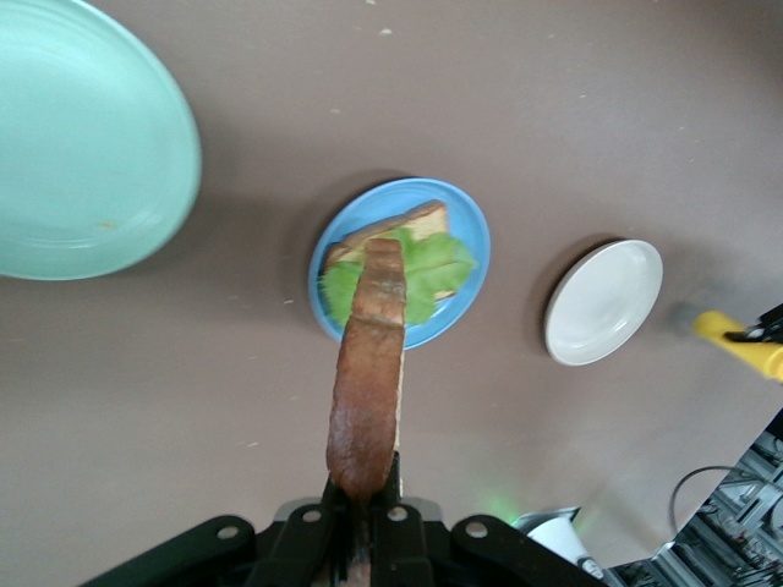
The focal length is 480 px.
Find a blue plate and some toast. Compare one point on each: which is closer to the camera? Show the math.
Blue plate: pixel (467, 241), depth ≈ 52.4 cm
Toast: pixel (371, 373), depth ≈ 13.2 cm
Compare the depths: 13.2 < 52.4
Closer to the camera: toast
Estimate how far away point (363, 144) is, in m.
0.434
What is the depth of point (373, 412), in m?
0.128
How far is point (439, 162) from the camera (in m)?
0.475
